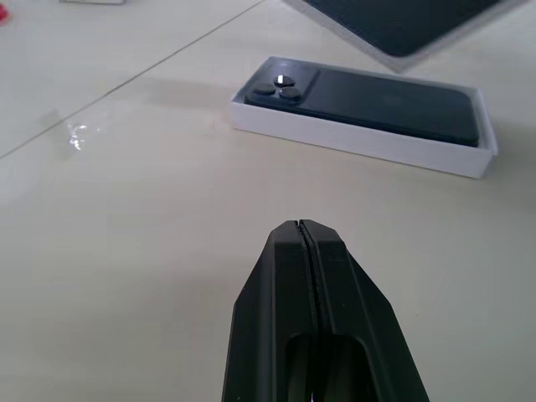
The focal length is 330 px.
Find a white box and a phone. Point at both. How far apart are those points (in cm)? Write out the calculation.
White box: at (450, 158), depth ≈ 19.9 cm
Phone: at (327, 92), depth ≈ 23.5 cm
Gap across the image ≈ 8.6 cm
Depth gap = 23.5 - 19.9 = 3.6 cm
Distance = √(gap across the image² + depth gap²) = √(8.6² + 3.6²) = 9.3 cm
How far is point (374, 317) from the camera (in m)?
0.06
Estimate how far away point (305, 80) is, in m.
0.25
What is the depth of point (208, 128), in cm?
24.7
